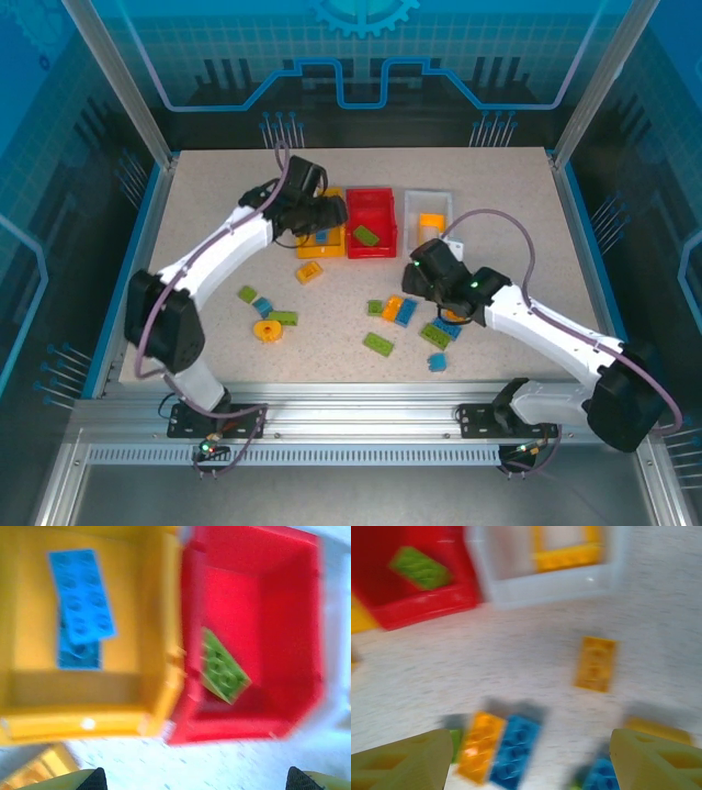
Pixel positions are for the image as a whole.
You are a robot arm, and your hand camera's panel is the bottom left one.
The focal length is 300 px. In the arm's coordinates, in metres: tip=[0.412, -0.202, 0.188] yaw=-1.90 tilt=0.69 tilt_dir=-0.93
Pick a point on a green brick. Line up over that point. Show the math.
Green brick: at (222, 664)
Spot straight below the gripper: (117, 735)
Error right in the image ≈ 0.093 m
Error up in the image ≈ 0.058 m
Image right, in the arm's axes = (cos(yaw), sin(yaw)) = (cos(-1.90), sin(-1.90)) = (-0.323, -0.946)
Image up, in the arm's axes = (-sin(yaw), cos(yaw)) = (0.946, -0.323)
Move = error right × image right + error up × image up = 0.093 × (-0.323, -0.946) + 0.058 × (0.946, -0.323) = (0.025, -0.107) m
Goal = tip + move = (0.412, -0.202) + (0.025, -0.107) = (0.437, -0.309) m
Distance to move = √(0.025² + (-0.107)²) = 0.110 m
Lined up already (within 0.02 m)? 0.110 ≥ 0.02, so no
